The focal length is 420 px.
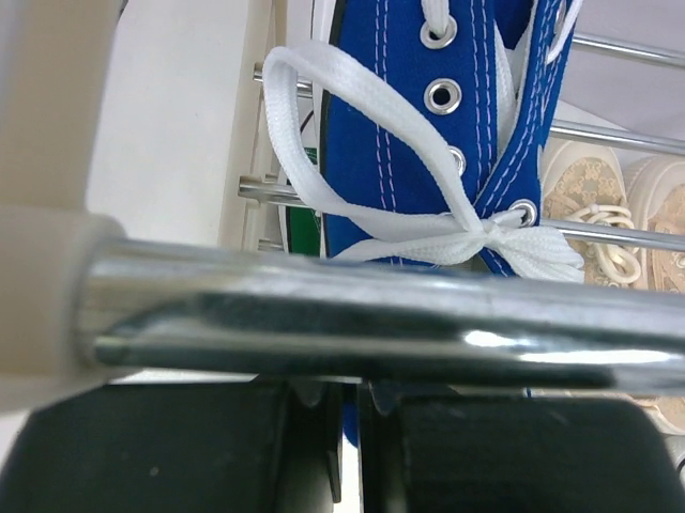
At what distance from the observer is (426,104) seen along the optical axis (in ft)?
0.361

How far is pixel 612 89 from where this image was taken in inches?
15.90

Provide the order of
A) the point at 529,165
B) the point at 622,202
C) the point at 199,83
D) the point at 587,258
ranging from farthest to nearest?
the point at 199,83 > the point at 622,202 > the point at 587,258 > the point at 529,165

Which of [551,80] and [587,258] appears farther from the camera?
[587,258]

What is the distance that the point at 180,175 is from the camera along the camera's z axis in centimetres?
38.1

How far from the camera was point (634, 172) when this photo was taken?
385 millimetres

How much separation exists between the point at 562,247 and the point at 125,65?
42.6 centimetres

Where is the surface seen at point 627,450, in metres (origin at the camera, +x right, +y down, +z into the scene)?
(0.021, 0.014, 0.030)

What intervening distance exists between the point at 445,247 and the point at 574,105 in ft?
1.417

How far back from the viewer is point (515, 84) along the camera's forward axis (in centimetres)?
11.2

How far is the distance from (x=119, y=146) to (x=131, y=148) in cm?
1.0

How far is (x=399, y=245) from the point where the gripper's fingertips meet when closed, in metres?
0.050

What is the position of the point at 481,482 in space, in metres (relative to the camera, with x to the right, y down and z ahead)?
(0.009, 0.016, 0.029)

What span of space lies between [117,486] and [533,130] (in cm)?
11.6

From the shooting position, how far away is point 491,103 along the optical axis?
110mm

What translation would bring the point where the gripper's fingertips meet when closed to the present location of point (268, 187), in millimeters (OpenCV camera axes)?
(-38, -52, 46)

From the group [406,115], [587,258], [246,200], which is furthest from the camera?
[587,258]

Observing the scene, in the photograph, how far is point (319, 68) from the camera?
0.087 metres

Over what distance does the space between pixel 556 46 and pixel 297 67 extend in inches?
2.86

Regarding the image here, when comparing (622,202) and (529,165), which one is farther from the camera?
(622,202)

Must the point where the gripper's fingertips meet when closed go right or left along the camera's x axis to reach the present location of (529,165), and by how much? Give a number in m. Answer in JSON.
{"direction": "right", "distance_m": 0.048}

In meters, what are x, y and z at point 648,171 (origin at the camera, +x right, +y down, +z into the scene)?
(0.275, -0.078, 0.378)

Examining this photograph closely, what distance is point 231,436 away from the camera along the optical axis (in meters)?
0.032

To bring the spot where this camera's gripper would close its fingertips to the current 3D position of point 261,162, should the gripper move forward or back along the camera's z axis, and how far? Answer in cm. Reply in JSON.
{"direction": "forward", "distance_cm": 5.5}

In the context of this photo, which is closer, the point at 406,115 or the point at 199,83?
the point at 406,115

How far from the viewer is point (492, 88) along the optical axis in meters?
0.110

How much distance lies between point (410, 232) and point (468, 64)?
0.157 ft
